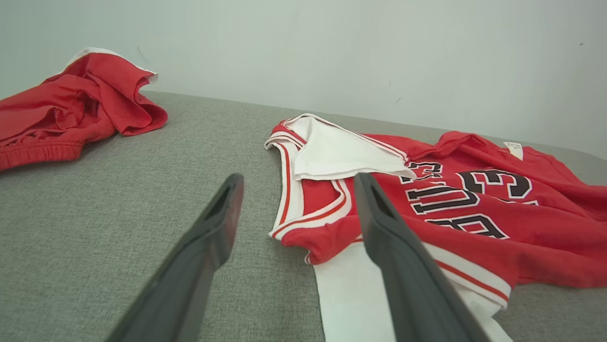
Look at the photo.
**Give me the range from the camera to pixel 14,148. Report lengths in centimetres. Just the number.**
21.5

**What's the distance between pixel 291,140 and pixel 470,123? Report lengths in centimetres. Just the number.**
55.9

**Give the pixel coordinates of the jersey.**
529,225

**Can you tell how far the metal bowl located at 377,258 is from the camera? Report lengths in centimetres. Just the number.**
Metal bowl not found.

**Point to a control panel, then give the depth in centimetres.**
Not in the image.

